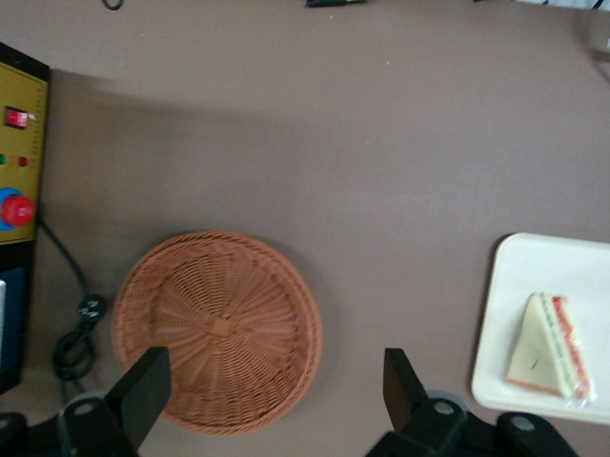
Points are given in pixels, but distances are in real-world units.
Compute the norm of the vector from the spot at 509,377 to the spot at 181,114.
=> 24.5 inches
Estimate depth: the spot at 509,377.
=> 21.7 inches
How far does the spot at 320,128 sit from the spot at 167,417?
=> 18.4 inches
Let me know the depth of the spot at 394,218.
=> 21.2 inches
What distance separates the spot at 358,227 from the spot at 536,303?
=> 11.0 inches
Estimate depth: the spot at 167,417.
=> 20.6 inches
please estimate depth for the spot at 181,114
=> 21.0 inches
Is the spot at 358,227 out past 40 inches from the camera?
=> no
